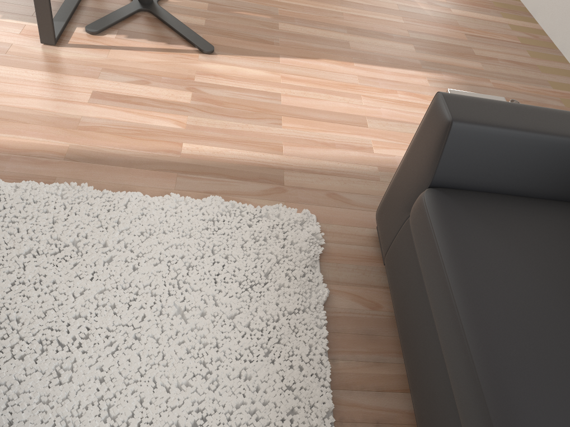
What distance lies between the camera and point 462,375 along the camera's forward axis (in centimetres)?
113

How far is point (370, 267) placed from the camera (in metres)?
1.78

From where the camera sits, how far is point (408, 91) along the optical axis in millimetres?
2543

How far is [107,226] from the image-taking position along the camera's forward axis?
5.34ft

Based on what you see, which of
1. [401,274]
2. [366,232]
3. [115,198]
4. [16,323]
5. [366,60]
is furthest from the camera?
[366,60]

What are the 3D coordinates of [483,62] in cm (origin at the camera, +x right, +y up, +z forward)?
(121, 92, 291)

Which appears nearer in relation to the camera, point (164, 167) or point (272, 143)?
point (164, 167)

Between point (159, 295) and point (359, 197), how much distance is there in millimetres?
881

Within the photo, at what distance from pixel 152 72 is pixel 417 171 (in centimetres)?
136

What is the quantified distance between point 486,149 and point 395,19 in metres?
2.00

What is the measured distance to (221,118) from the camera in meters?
2.12

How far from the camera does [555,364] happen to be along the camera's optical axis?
3.64 feet

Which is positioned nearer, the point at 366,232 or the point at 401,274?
the point at 401,274

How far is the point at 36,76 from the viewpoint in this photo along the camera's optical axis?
206 cm

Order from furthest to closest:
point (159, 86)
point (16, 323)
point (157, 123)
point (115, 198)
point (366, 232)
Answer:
point (159, 86) → point (157, 123) → point (366, 232) → point (115, 198) → point (16, 323)

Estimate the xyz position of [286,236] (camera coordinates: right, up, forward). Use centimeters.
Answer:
(0, -8, 175)

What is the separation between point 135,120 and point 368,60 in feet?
4.44

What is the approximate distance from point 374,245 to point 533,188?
1.93 ft

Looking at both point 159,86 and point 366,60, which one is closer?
point 159,86

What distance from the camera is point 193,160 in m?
1.93

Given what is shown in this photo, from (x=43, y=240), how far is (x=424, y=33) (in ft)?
8.22

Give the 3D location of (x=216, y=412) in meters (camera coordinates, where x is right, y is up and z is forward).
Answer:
(-0.18, -0.51, 1.35)

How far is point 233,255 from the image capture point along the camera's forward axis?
165 centimetres
